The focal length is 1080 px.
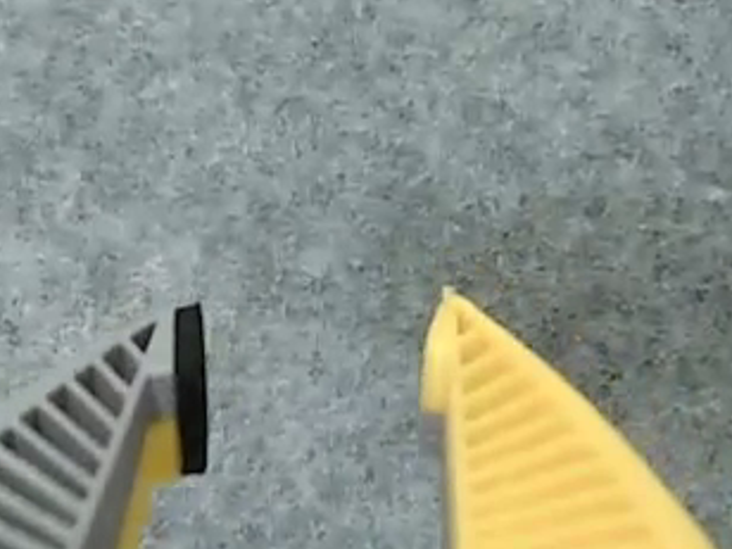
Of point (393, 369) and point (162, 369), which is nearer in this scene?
point (162, 369)

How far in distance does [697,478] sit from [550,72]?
74 mm

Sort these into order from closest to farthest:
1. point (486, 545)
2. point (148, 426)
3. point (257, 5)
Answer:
point (486, 545) → point (148, 426) → point (257, 5)

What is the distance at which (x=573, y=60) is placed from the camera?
191 millimetres

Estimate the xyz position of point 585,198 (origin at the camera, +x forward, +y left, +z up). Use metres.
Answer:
(0.193, -0.038, 0.013)

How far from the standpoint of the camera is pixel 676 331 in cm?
19.6

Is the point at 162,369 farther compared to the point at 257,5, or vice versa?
the point at 257,5

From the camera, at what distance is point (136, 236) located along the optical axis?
18.6 cm

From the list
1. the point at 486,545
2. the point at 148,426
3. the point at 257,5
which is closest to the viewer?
the point at 486,545

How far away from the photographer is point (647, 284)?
0.195m

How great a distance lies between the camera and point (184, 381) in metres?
0.122

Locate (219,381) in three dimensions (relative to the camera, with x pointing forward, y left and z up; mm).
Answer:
(189, 25, -19)

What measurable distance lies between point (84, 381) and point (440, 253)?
0.087 metres

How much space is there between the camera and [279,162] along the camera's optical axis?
0.614ft

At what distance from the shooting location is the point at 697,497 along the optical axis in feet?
0.652

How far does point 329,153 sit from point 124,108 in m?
0.037

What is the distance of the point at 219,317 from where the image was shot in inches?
7.41

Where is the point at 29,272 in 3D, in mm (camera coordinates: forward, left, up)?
(185, 59, 0)

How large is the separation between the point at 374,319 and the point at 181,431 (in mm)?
74

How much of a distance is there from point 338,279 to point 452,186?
0.084ft

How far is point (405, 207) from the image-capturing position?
19.0 centimetres

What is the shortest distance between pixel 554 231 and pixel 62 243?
8.6 cm

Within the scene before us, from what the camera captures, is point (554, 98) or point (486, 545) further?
point (554, 98)
